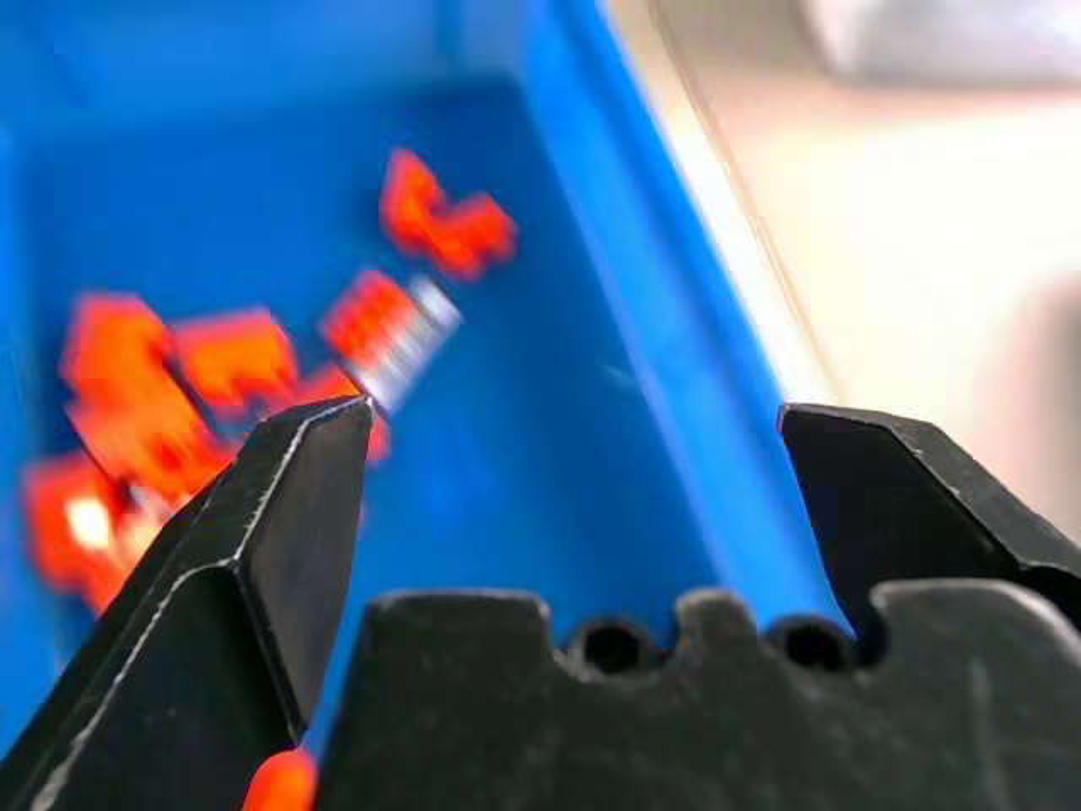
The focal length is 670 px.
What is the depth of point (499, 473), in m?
0.227
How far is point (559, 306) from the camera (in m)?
0.253
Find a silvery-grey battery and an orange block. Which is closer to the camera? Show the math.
Silvery-grey battery: at (433, 321), depth: about 24.4 cm
Orange block: at (239, 359), depth: about 21.8 cm
Comparison: 21.8 < 24.4
Closer: orange block
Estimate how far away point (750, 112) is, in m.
0.327
